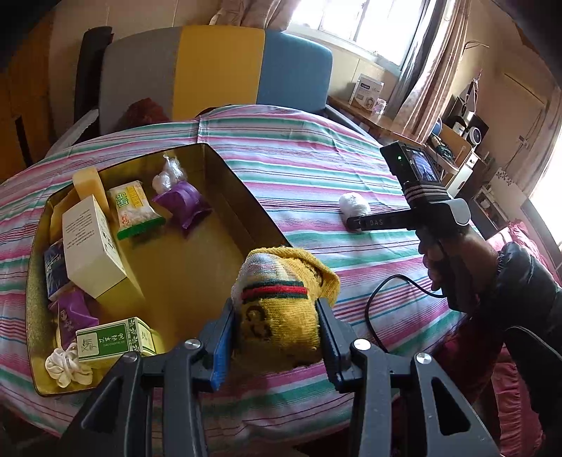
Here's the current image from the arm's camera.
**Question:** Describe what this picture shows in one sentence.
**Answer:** A black two-fingered gripper holds a rolled yellow cloth item above a striped bedspread, next to a tray of boxes and packets, while a person's hand holds another handheld device on the right.

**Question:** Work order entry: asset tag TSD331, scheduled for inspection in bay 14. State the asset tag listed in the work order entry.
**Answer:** The asset tag is TSD331.

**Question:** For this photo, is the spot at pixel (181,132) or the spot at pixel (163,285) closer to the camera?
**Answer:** The spot at pixel (163,285).

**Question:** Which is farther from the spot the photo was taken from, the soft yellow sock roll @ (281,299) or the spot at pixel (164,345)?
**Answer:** The spot at pixel (164,345).

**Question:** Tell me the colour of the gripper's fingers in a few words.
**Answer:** Black with blue parts

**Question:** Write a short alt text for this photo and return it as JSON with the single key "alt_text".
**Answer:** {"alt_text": "A black gripper holds a bundle of yellow fabric over a striped bed, beside a tray of assorted items."}

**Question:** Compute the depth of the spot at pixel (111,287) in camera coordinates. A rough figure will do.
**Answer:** 7 inches.

